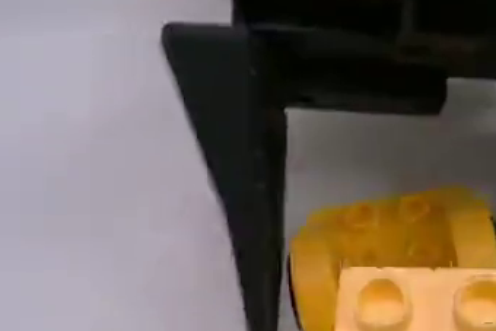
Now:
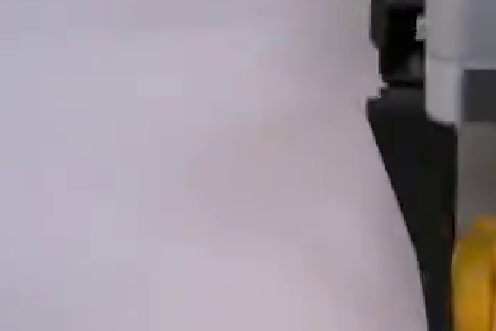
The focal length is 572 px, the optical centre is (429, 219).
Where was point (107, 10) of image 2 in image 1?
out of view
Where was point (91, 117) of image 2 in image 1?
out of view
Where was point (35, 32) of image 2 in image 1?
out of view
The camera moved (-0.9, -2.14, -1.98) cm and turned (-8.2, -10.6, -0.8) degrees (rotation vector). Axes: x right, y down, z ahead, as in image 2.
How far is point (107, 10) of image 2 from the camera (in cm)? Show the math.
In image 1: out of view, so can't triangulate
Depth ≈ 30.3 cm
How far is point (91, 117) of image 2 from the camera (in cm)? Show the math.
In image 1: out of view, so can't triangulate
Depth ≈ 27.3 cm
